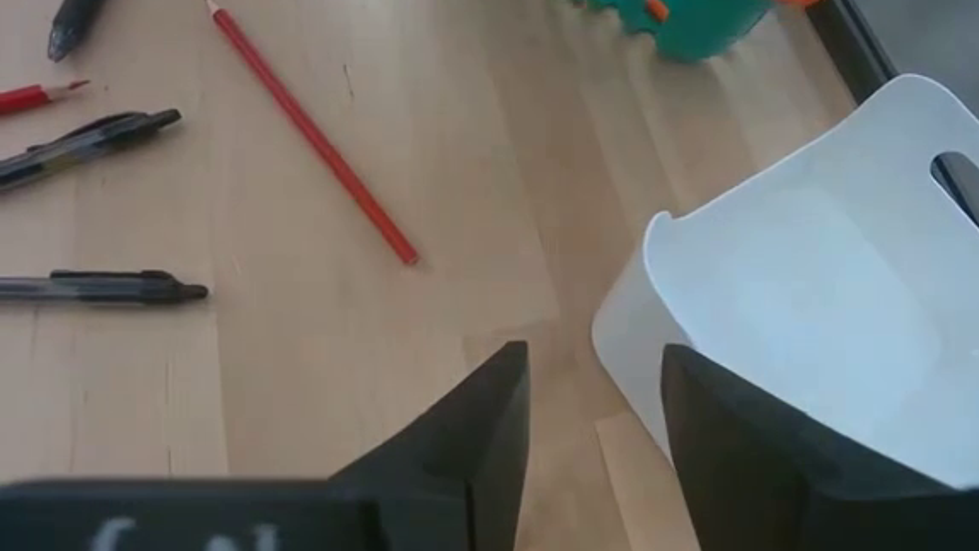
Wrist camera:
To drag a cursor across this photo from the red pencil at (353, 185) to the pen at (120, 132), which way would you move the mouse, left or right? Answer in JSON.
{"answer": "left"}

Starting at the red pencil at (353, 185) in the picture, which horizontal direction leads toward the pen at (120, 132), right or left? Answer in JSON.
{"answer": "left"}

